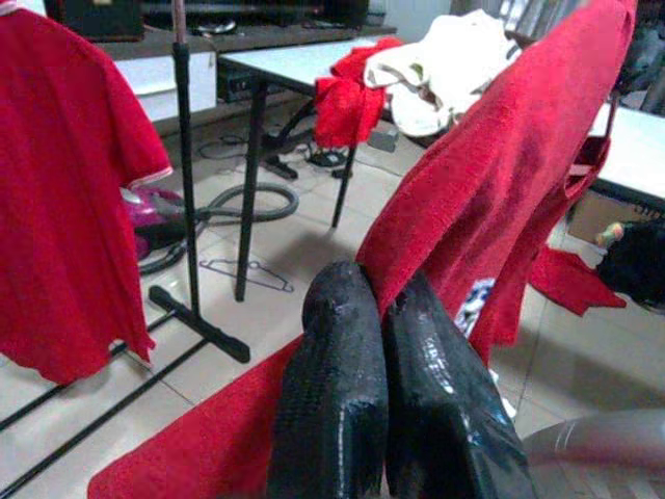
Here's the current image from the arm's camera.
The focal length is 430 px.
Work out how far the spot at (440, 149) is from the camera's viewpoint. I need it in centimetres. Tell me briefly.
Somewhere near 9.7 centimetres.

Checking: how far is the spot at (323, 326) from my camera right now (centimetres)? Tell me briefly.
Looks like 6.7 centimetres.

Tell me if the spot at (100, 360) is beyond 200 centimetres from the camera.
No

